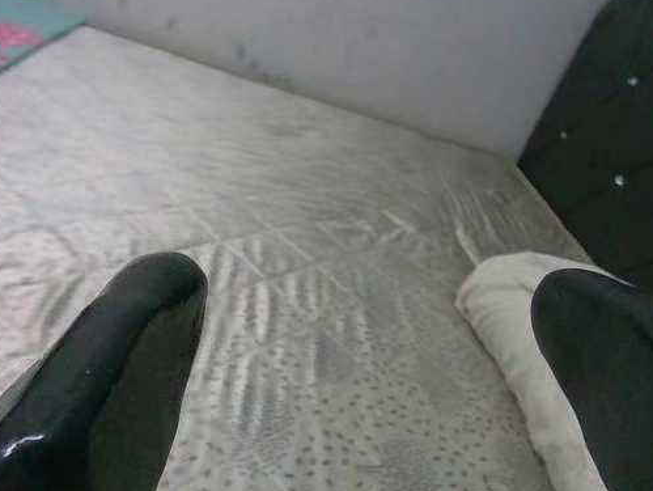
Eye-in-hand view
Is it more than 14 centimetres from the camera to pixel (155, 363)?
no
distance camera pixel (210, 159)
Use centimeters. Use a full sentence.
Pixel (210, 159) lies at roughly 94.5 centimetres from the camera.
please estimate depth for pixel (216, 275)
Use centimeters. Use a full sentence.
The distance from the camera to pixel (216, 275) comes out to 68.1 centimetres.
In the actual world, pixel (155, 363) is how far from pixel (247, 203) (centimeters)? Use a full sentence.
The distance separating pixel (155, 363) and pixel (247, 203) is roughly 79.0 centimetres.
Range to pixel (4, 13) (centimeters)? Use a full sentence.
The distance from the camera to pixel (4, 13) is 117.5 centimetres.
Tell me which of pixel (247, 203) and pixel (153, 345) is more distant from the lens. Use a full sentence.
Of pixel (247, 203) and pixel (153, 345), the more remote from the camera is pixel (247, 203).
